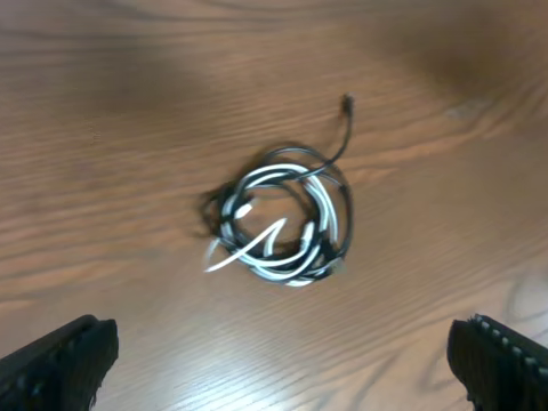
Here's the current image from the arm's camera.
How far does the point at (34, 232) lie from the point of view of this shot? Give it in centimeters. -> 31.0 cm.
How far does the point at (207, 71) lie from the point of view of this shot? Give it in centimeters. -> 37.7 cm.
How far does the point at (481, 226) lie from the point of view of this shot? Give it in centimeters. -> 44.3 cm.
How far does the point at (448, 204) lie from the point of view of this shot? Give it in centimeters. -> 43.4 cm.
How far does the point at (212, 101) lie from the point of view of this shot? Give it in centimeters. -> 37.3 cm.
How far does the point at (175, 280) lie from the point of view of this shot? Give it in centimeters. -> 33.4 cm.
